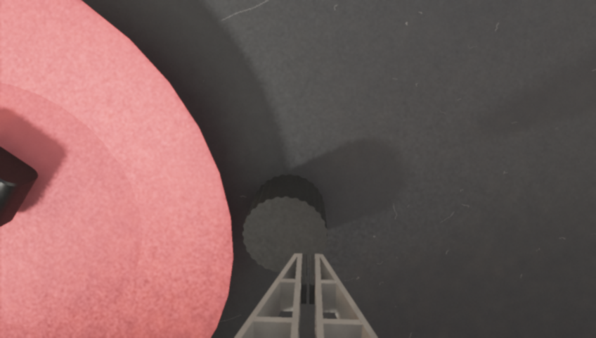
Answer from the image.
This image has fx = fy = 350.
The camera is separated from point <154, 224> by 17.9 cm.
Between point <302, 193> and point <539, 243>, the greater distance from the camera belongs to point <539, 243>.
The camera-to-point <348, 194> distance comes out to 17.8 cm.
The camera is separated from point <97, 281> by 19.3 cm.
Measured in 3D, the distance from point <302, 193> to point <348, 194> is 3.3 cm.
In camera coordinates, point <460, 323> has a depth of 19.9 cm.
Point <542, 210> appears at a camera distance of 17.7 cm.
